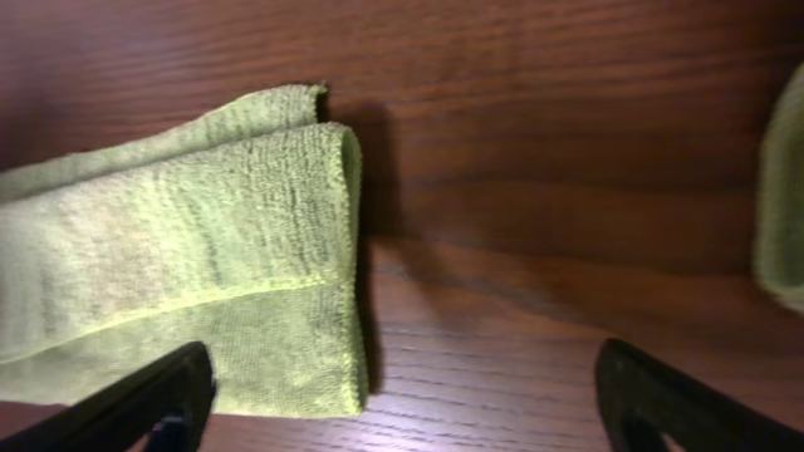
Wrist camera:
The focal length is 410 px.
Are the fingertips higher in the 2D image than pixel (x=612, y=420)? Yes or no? Yes.
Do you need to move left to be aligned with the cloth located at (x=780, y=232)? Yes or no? No.
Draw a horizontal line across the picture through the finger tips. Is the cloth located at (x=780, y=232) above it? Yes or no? Yes.
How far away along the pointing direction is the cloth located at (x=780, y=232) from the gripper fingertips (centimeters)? ~2.7 cm.
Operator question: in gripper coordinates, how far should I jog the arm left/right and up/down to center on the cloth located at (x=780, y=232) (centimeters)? Right 10.3 cm / up 2.4 cm.
